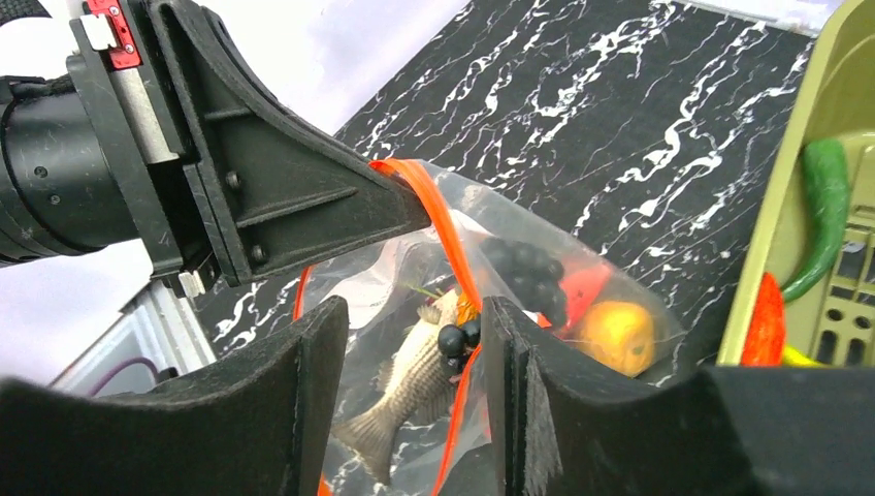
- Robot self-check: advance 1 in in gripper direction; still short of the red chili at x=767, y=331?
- Yes.
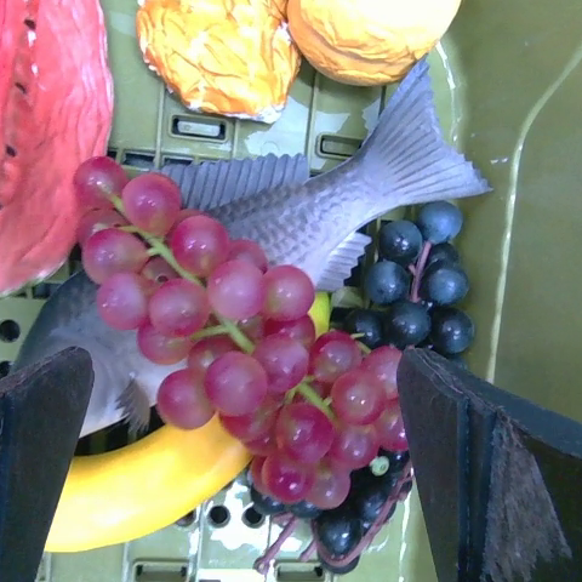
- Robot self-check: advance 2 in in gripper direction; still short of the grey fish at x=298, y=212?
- Yes.
